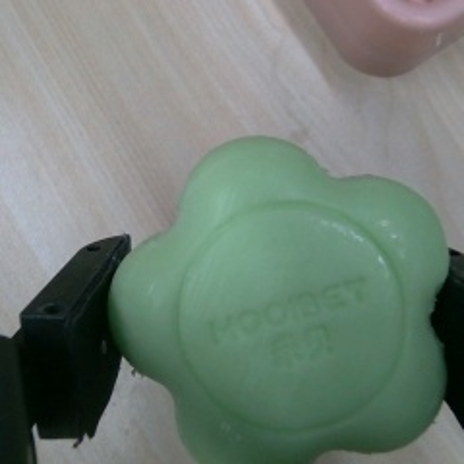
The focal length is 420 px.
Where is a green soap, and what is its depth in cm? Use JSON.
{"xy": [273, 296], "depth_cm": 6.8}
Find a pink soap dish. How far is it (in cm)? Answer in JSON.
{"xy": [387, 33], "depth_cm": 13.8}
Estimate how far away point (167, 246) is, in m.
0.073
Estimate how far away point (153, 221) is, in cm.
15.8
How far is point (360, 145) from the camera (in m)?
0.161
